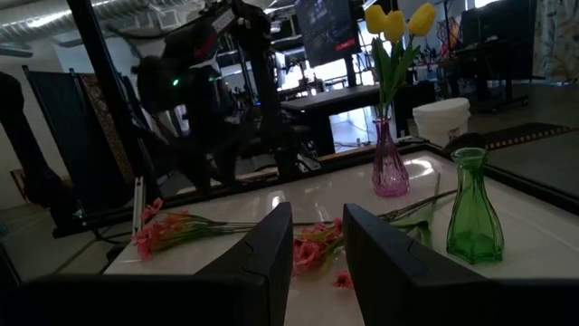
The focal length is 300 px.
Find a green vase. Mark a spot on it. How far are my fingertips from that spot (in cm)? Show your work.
Where the fingertips would meet: at (318, 215), depth ≈ 10.9 cm
Green vase: at (475, 240), depth ≈ 34.1 cm
Ahead = object depth - fingertip depth = 34.1 - 10.9 = 23.2 cm
Right of the fingertips ≈ 20.5 cm
Down from the fingertips ≈ 6.9 cm
Distance = √(ahead² + right² + down²) = √(23.2² + 20.5² + 6.9²) = 31.7 cm
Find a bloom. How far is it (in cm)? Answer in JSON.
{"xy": [373, 21], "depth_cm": 46.1}
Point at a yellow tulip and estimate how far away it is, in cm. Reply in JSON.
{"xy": [422, 18], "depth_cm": 43.7}
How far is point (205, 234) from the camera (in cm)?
56.4
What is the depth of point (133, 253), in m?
0.562
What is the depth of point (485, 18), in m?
4.343
